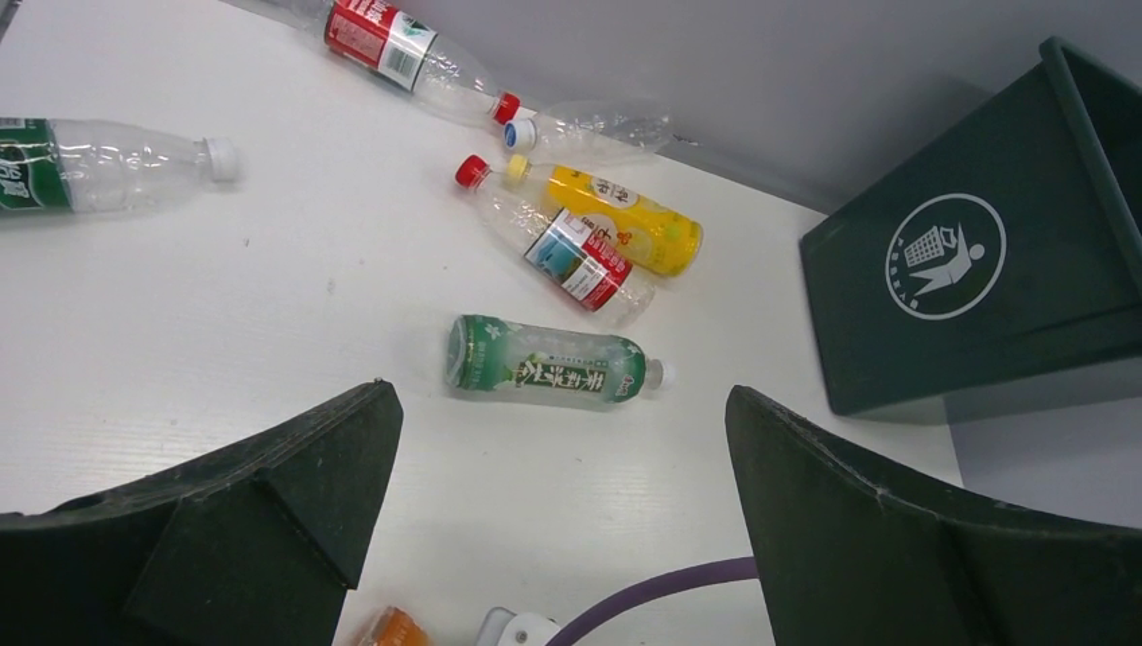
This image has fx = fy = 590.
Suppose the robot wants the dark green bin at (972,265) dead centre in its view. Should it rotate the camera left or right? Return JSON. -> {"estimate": "right"}
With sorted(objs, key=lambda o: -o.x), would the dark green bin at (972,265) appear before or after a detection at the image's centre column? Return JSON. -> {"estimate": "before"}
